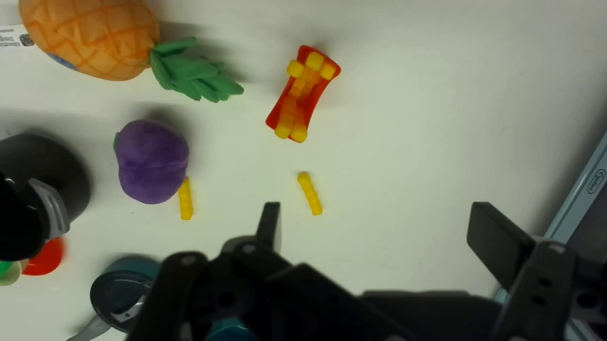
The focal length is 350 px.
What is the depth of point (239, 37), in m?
0.323
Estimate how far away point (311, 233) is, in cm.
42.4
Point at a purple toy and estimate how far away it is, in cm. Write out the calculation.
Location: (150, 146)
Edges: (151, 120), (151, 203)
Apparent size = 203 - 120 = 83 px
Physical size: about 8.2 cm
Distance from the camera = focal length * physical size / apparent size = 350 * 8.2 / 83 = 34.6 cm
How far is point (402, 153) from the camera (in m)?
0.372
